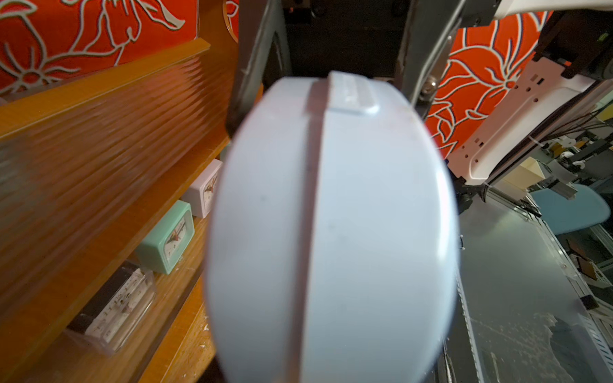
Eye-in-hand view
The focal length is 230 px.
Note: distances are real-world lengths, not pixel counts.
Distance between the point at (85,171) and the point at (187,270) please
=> 6.5 in.
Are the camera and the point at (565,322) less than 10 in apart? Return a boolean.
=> False
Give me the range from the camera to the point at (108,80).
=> 9.3 in.
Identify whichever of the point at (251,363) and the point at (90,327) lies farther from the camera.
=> The point at (90,327).
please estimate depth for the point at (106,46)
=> 19.4 in.
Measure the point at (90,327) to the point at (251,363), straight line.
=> 8.2 in.
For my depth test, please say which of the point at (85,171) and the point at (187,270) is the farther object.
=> The point at (187,270).
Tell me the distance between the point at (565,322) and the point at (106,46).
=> 44.9 in.
